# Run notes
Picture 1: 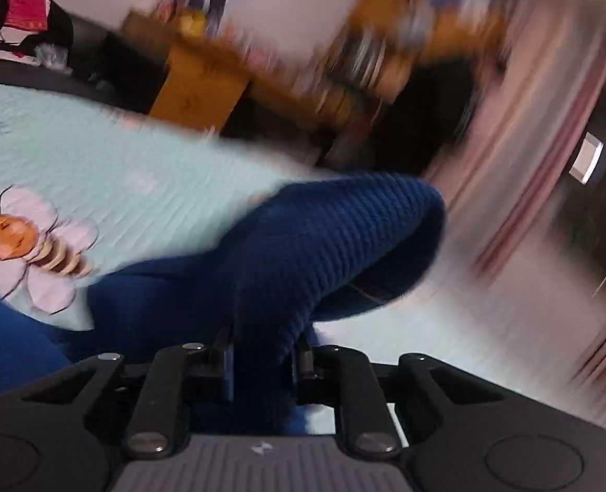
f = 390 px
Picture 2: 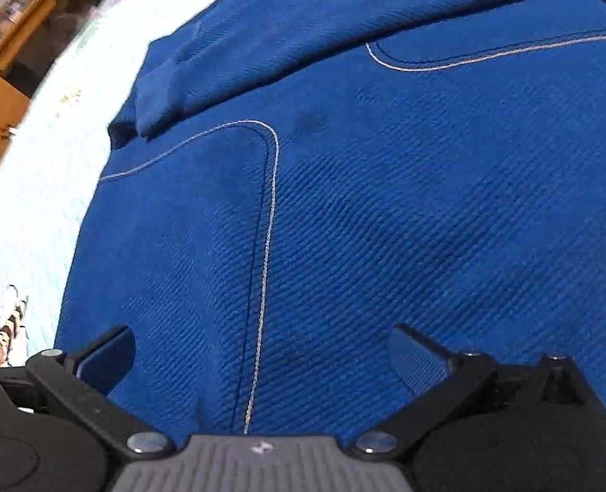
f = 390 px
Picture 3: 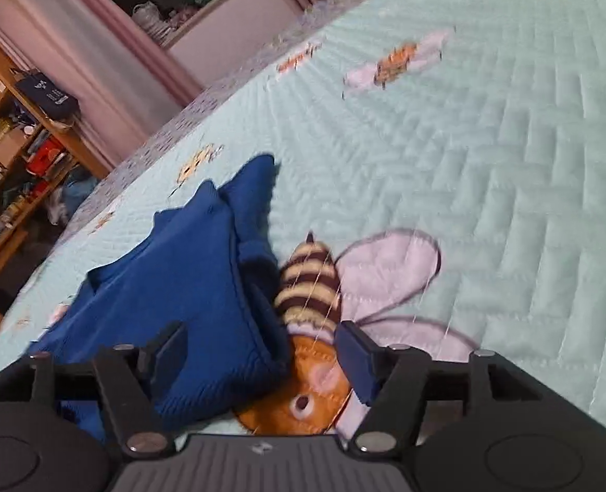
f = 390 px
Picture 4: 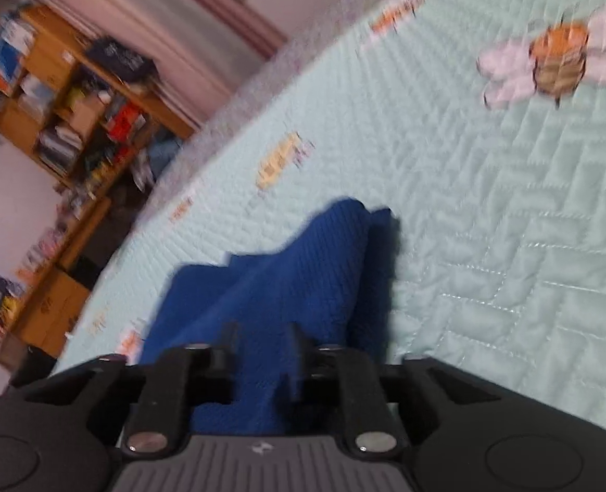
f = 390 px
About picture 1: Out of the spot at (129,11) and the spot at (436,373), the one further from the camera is the spot at (129,11).
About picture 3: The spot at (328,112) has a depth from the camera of 0.36m.
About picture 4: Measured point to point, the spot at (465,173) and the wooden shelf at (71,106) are 2.72m apart.
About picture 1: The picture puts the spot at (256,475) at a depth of 0.05m.
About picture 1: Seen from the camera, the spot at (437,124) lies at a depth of 2.17m.
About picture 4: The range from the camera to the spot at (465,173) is 0.21m.
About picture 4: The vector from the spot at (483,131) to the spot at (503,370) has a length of 0.16m.
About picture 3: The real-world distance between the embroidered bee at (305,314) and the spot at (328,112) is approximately 0.24m.
